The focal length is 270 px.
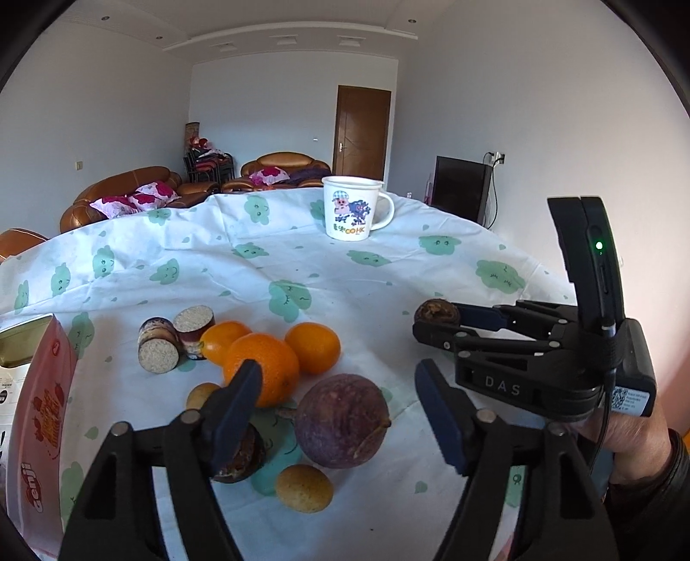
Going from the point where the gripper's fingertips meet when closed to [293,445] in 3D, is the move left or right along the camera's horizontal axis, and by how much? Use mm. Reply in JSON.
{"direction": "left", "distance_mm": 25}

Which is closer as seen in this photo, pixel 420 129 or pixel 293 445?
pixel 293 445

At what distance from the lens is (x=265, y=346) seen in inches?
5.81

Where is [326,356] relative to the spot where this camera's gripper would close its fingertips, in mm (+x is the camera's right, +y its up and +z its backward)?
(-7, -6, -43)

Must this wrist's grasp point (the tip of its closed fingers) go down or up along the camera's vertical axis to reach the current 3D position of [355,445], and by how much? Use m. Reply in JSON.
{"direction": "down", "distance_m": 0.030}

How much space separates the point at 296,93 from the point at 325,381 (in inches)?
184.13

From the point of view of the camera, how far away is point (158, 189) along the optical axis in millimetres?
2337

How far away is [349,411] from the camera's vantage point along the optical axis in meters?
0.11

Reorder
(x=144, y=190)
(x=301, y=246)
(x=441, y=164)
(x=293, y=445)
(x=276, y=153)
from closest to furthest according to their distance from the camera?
(x=293, y=445)
(x=301, y=246)
(x=441, y=164)
(x=144, y=190)
(x=276, y=153)

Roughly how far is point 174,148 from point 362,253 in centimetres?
444.5

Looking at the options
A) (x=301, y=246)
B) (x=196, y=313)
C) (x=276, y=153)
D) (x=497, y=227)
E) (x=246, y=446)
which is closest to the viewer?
(x=246, y=446)

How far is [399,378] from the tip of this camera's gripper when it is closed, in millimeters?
74

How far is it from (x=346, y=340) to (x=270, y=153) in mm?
4220

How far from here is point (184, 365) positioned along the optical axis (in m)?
0.17

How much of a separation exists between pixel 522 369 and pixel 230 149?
15.685 feet

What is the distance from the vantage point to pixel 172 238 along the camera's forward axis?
354 mm

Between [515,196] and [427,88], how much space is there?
2.06 m

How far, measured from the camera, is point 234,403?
0.08 m

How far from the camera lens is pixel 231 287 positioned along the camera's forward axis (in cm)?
27.5

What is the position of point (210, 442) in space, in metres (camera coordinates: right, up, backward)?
(-0.036, -0.042, -0.060)

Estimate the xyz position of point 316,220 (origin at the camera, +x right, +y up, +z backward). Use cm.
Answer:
(-3.8, 13.7, -47.2)

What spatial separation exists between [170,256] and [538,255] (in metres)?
1.53

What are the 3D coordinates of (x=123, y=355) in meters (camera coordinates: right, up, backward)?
(-0.185, -0.052, -0.168)

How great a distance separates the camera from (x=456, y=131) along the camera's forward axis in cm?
182.0

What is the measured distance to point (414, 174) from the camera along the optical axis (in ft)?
9.87

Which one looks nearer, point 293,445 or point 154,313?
point 293,445

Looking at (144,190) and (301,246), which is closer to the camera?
(301,246)
